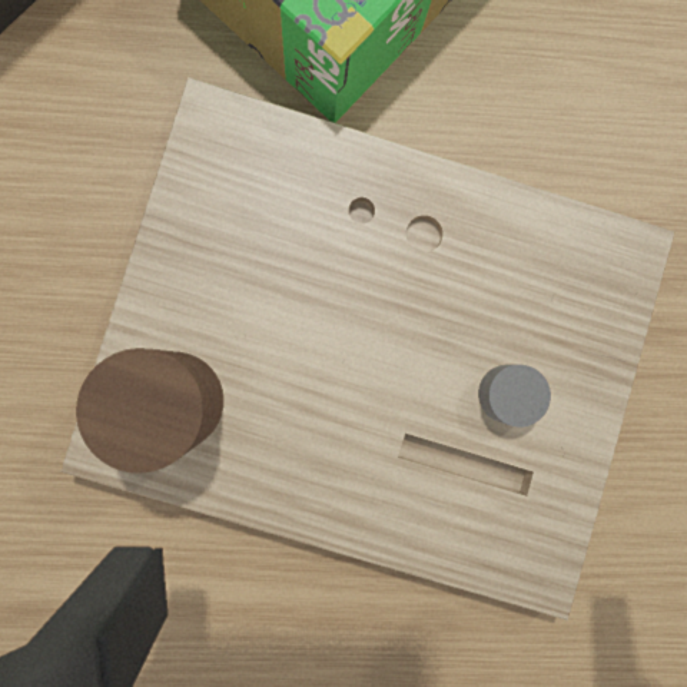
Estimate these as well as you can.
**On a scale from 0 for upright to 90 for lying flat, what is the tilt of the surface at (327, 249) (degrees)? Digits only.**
90

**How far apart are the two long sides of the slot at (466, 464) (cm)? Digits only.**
0.7

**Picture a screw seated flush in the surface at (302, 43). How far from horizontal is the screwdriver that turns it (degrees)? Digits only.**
0

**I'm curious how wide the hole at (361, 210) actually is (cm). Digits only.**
0.8

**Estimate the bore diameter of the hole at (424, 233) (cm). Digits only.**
1.1

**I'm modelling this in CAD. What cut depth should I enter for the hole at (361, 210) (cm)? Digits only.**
0.6

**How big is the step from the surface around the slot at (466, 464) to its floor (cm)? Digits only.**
0.6

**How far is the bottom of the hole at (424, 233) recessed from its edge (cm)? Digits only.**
0.4

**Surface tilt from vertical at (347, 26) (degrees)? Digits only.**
90

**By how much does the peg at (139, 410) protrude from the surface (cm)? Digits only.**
3.3

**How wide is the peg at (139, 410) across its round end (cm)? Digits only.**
2.7

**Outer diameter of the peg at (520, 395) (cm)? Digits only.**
1.7

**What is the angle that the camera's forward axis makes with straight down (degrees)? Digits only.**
4

